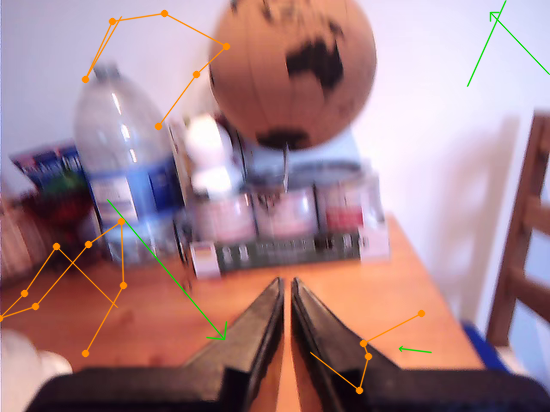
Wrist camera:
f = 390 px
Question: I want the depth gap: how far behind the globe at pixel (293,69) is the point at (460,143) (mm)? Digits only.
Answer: 253

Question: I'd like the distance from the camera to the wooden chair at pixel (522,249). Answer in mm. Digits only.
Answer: 720

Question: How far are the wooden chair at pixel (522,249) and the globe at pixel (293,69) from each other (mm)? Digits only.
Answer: 547

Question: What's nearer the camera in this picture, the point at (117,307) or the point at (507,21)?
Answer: point at (117,307)

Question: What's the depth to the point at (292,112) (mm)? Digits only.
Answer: 519

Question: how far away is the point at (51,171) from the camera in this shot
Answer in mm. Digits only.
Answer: 703

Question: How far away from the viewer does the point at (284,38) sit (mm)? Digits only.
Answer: 477

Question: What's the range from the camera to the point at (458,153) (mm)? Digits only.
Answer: 748

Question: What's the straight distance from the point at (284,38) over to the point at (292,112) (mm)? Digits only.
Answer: 92

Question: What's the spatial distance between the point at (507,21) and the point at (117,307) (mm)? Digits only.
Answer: 778

